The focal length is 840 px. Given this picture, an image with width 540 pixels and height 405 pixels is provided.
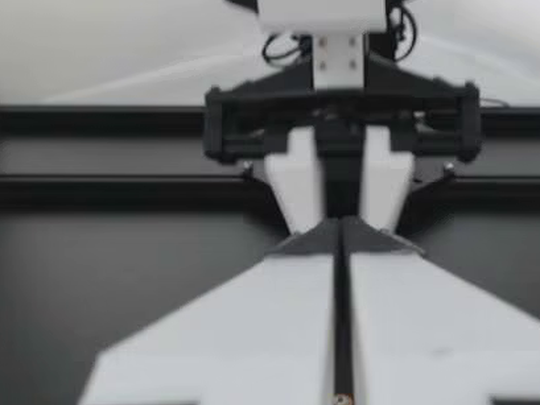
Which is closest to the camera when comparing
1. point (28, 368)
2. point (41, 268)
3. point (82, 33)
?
point (28, 368)

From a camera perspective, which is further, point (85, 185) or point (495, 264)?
point (85, 185)

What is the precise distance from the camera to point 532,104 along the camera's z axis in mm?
940

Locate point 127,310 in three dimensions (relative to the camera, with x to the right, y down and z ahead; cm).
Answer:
(-10.5, 8.0, 63.8)

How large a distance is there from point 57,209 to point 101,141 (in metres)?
0.137

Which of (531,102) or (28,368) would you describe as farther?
(531,102)

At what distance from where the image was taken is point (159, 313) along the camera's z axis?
0.634 m

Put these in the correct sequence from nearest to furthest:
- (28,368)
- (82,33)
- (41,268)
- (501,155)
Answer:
(28,368), (41,268), (501,155), (82,33)

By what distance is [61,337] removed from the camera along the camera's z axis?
61.8 centimetres

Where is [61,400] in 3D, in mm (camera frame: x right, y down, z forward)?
(-134, 129, 562)

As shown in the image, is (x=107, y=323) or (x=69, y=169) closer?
(x=107, y=323)

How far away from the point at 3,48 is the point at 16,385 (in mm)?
488

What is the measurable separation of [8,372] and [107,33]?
0.463m

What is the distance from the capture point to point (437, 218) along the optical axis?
723 mm

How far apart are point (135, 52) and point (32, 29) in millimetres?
110

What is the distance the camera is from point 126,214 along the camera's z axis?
0.759 metres

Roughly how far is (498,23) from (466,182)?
247mm

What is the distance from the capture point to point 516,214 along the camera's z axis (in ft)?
2.370

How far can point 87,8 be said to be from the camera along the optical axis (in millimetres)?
929

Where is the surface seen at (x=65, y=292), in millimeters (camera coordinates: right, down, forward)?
(-156, 69, 664)

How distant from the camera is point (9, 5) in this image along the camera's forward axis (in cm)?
92.7

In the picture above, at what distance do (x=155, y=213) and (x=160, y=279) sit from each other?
0.101 m

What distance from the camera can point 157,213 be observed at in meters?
0.756
